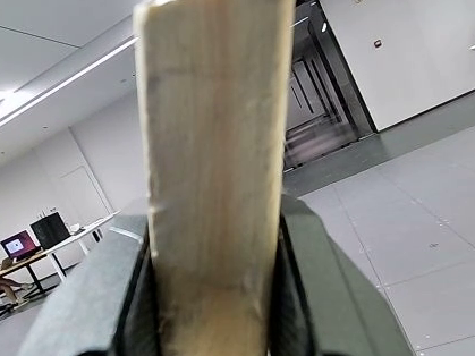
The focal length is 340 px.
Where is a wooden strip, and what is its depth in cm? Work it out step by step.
Position in the image: (213, 50)
Endpoints: (149, 193), (279, 204)
Span in the image = sqrt((279 - 149)^2 + (204 - 193)^2) = 130 px
Real span ≈ 2.4 cm
Distance from the camera = focal length * real span / span in the image = 340 * 2.4 / 130 = 6.3 cm
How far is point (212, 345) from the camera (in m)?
0.069
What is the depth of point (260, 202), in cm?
6.3
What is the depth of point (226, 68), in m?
0.059
